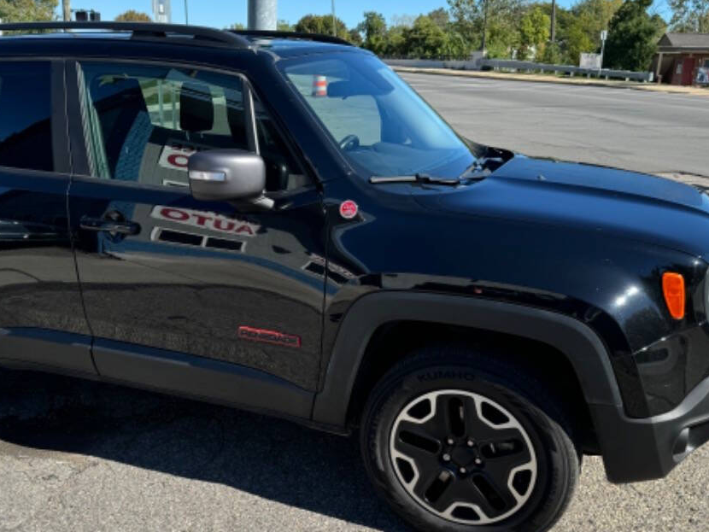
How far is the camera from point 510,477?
2823 mm

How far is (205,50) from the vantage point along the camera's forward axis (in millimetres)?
3104

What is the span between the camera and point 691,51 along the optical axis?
242 ft

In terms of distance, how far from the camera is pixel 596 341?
8.46 ft

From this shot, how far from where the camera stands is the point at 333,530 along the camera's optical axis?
3031mm

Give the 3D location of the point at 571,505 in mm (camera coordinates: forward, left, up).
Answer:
(3242, -871, -972)

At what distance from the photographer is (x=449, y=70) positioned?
67304 mm

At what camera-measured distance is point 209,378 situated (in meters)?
3.14

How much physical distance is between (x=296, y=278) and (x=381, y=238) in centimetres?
35

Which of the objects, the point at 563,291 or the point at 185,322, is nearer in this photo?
the point at 563,291

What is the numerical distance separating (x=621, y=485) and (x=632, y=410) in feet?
3.11

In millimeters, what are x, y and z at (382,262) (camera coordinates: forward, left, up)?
(2756, -94, 11)

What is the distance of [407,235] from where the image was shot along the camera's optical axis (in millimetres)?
2758

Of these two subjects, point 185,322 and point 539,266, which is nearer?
point 539,266

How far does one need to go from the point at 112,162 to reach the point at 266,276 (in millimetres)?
864

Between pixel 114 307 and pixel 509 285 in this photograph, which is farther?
pixel 114 307

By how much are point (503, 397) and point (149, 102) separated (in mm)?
1809

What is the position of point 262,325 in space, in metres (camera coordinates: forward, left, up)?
(2.98, 0.35, -0.23)

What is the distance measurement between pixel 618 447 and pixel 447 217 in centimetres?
96

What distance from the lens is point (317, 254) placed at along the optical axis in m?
2.84

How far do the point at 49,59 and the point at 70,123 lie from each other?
295 mm
